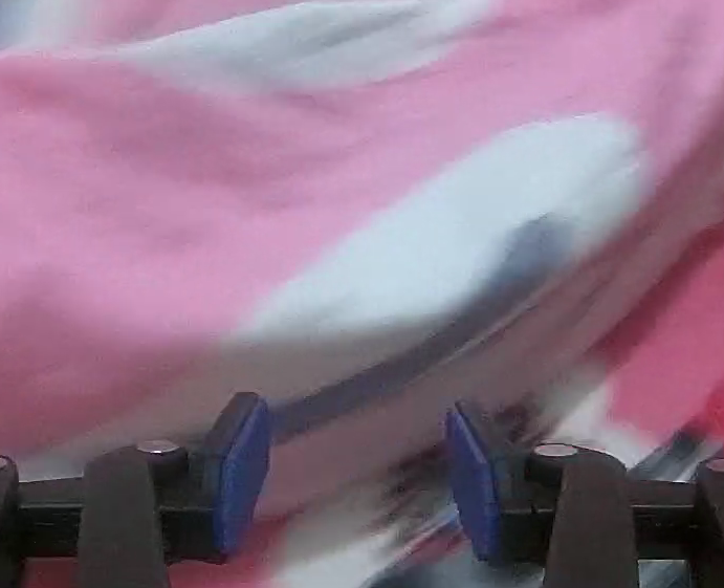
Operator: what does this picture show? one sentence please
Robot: it's a blurry close-up of pink fabric with pale and dark patches, with a gripper's two blue-padded fingers at the bottom.
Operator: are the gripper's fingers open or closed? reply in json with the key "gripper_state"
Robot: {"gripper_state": "open"}
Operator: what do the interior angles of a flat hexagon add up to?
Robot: 720 degrees
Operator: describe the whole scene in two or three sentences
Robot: soft, rumpled cloth fills the view, mostly pink with large whitish patches and some dark streaks, turning redder toward the lower right. two black gripper fingers with blue pads reach in from the bottom. the cloth looks smeared, as if the camera was moving.
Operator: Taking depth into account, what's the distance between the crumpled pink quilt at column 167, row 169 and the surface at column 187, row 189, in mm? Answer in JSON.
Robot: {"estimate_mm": 15}
